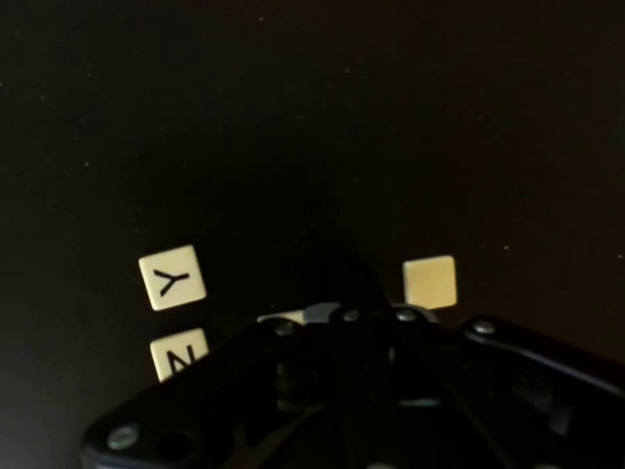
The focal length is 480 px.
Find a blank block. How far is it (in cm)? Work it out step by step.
Pixel: (430, 281)
Edges: (403, 285), (456, 281)
Apparent size = √((456 − 403)² + (285 − 281)²) = 53 px
Real size ≈ 2.1 cm
Depth = focal length × real size / apparent size = 480 × 2.1 / 53 = 19.0 cm
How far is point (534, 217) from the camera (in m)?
0.183
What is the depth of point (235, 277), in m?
0.169
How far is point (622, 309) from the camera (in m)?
0.195
